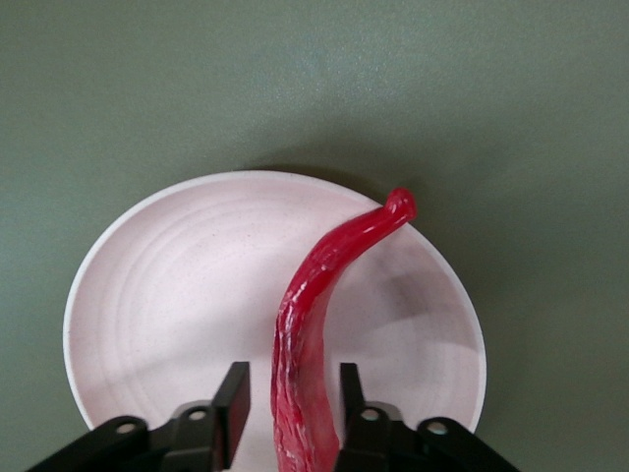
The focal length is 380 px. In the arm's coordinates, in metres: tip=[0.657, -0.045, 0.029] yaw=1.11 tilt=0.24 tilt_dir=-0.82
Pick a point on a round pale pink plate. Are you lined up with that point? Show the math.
Round pale pink plate: at (178, 289)
Going straight down, the gripper lands at: (293, 384)
Offset right in the image ~ -0.061 m
Offset up in the image ~ 0.029 m
Image right, in the arm's axes = (cos(yaw), sin(yaw)) = (cos(1.11), sin(1.11)) = (0.445, 0.896)
Image up, in the arm's axes = (-sin(yaw), cos(yaw)) = (-0.896, 0.445)
Move = offset right * image right + offset up * image up = -0.061 * (0.445, 0.896) + 0.029 * (-0.896, 0.445) = (-0.053, -0.042) m
New position = tip + move = (0.657, -0.045) + (-0.053, -0.042) = (0.604, -0.087) m
Length of the move = sqrt((-0.053)**2 + (-0.042)**2) = 0.068 m
Lined up (within 0.02 m)? 0.068 >= 0.02, so no
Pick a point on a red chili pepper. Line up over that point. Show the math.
Red chili pepper: at (307, 442)
Going straight down, the gripper lands at: (293, 384)
Offset right in the image ~ 0.006 m
Offset up in the image ~ -0.027 m
Image right, in the arm's axes = (cos(yaw), sin(yaw)) = (cos(1.11), sin(1.11)) = (0.445, 0.896)
Image up, in the arm's axes = (-sin(yaw), cos(yaw)) = (-0.896, 0.445)
Move = offset right * image right + offset up * image up = 0.006 * (0.445, 0.896) + (-0.027) * (-0.896, 0.445) = (0.027, -0.007) m
New position = tip + move = (0.657, -0.045) + (0.027, -0.007) = (0.684, -0.052) m
Length of the move = sqrt(0.027**2 + (-0.007)**2) = 0.028 m
Already lined up (within 0.02 m)? 0.028 >= 0.02, so no
